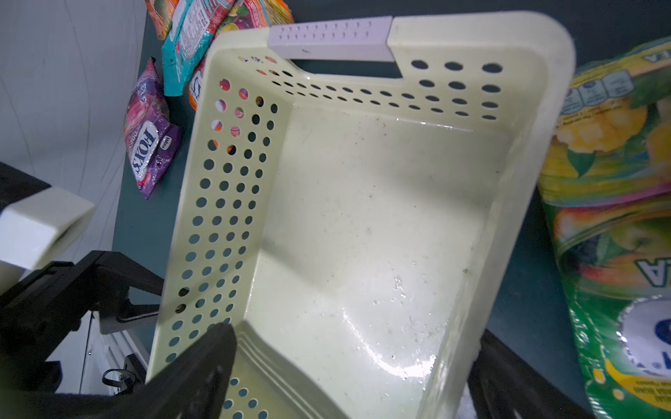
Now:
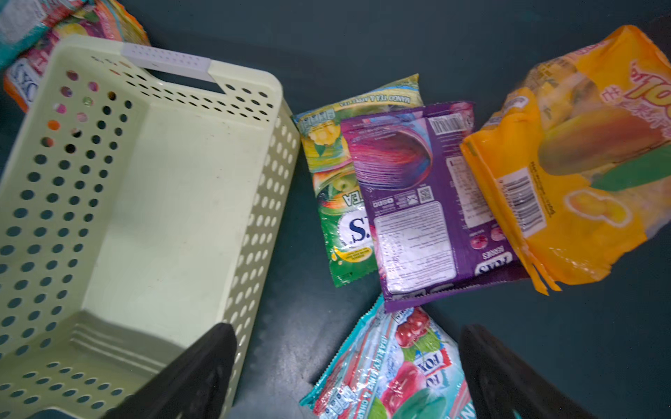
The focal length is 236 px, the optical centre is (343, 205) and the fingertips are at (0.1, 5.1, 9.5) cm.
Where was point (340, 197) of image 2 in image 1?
[630, 263]
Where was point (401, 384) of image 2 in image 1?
out of view
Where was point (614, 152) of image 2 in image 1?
out of view
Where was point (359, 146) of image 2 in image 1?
out of view
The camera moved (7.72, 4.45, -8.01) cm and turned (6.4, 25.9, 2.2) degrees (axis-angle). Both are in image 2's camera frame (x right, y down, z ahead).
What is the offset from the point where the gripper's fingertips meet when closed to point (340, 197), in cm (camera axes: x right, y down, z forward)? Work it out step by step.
Match in image 1: (630, 263)
Lens distortion: small
Corrected for the turn = (630, 263) rotated by (-6.4, -25.9, -2.2) degrees = (457, 263)
Disparity in x = 457 - 340 = 117 px
Pixels from centre = 457 - 343 = 114 px
Depth = (focal length * move right - pixels from centre * move ahead) / disparity = (236 * 7.72 - 114 * (-8.01)) / 117 = (1821.92 - (-913.14)) / 117 = 2735.06 / 117 = 23.4 cm
Right of the camera = (x - centre x) * depth / focal length = (340 - 343) * 23.4 / 236 = -0.3 cm
Down from the camera = (y - centre y) * depth / focal length = (197 - 205) * 23.4 / 236 = -0.8 cm
From the fingertips = (right, down, depth) - fingertips = (-0.3, -0.8, 23.4) - (0.1, 5.1, 9.5) = (-0.4, -5.9, 13.9) cm
Between the fingers? no
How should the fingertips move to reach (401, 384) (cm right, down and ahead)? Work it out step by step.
Match in image 1: out of view, so can't triangulate
Depth ~ 20.4 cm
Right of the camera ~ 5.1 cm
Down from the camera ~ 14.6 cm
From the fingertips = (right, down, depth) - fingertips = (5.1, 14.6, 20.4) - (0.1, 5.1, 9.5) = (5.0, 9.5, 10.9) cm
Between the fingers? no
